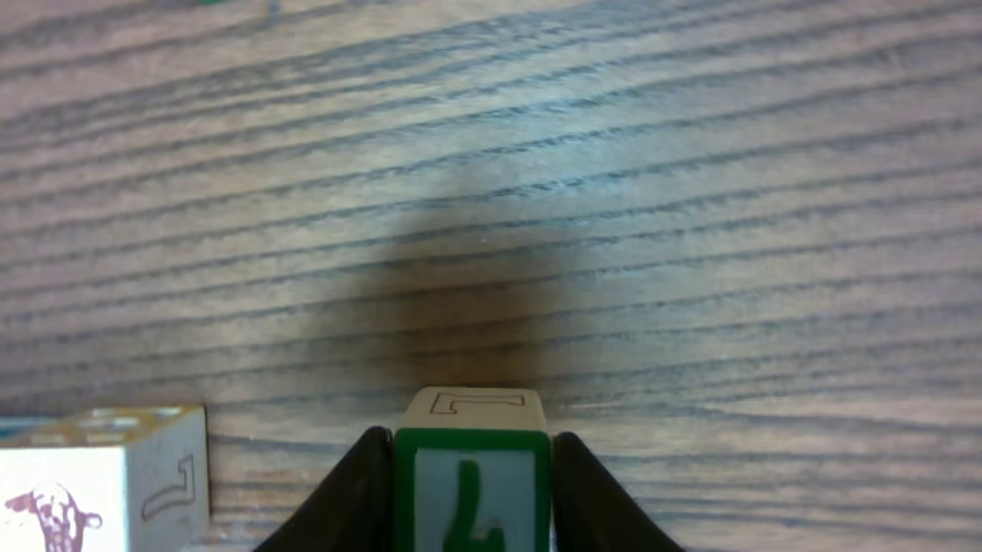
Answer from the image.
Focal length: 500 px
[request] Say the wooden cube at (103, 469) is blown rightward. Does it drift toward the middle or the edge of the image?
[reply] The middle
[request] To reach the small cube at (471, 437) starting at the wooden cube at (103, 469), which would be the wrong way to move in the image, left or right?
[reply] Left
